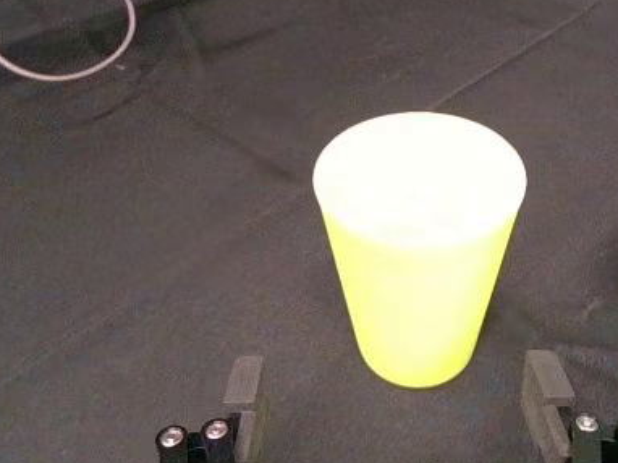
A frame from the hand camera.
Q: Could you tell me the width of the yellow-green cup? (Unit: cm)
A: About 5.6 cm
